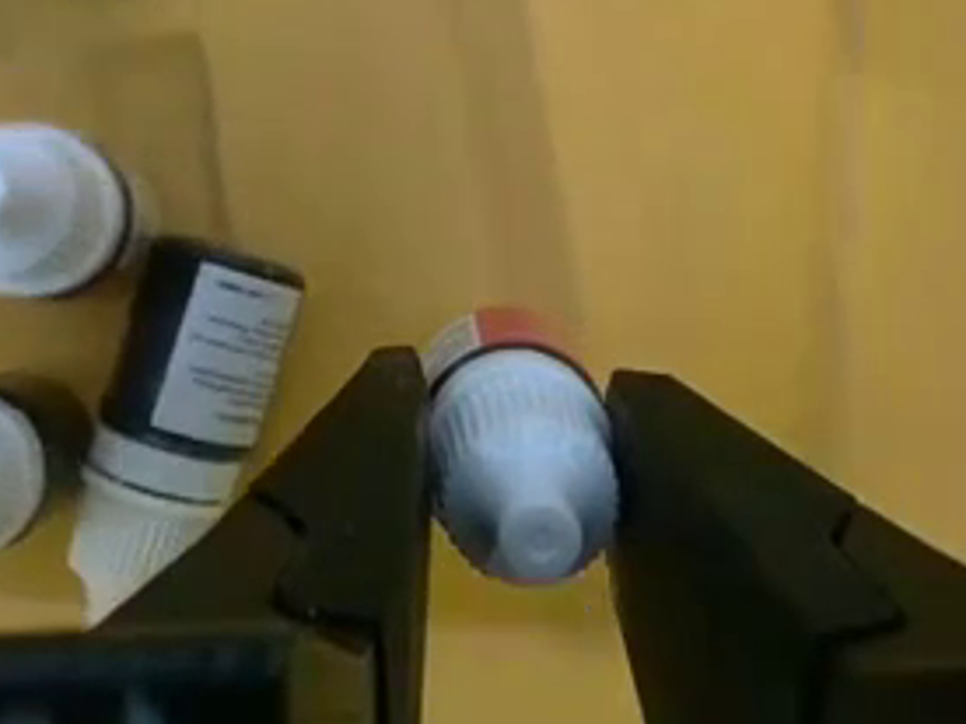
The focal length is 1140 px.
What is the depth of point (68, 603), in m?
0.142
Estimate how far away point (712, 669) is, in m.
0.060
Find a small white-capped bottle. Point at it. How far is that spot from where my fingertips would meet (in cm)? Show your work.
Where the fingertips would meet: at (531, 408), depth ≈ 11.0 cm
Small white-capped bottle: at (40, 215), depth ≈ 10.8 cm
Ahead = object depth - fingertip depth = 10.8 - 11.0 = -0.2 cm
Right of the fingertips ≈ -4.7 cm
Down from the fingertips ≈ -1.9 cm
Total distance = √(ahead² + right² + down²) = √((-0.2)² + (-4.7)² + (-1.9)²) = 5.1 cm
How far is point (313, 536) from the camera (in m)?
0.069
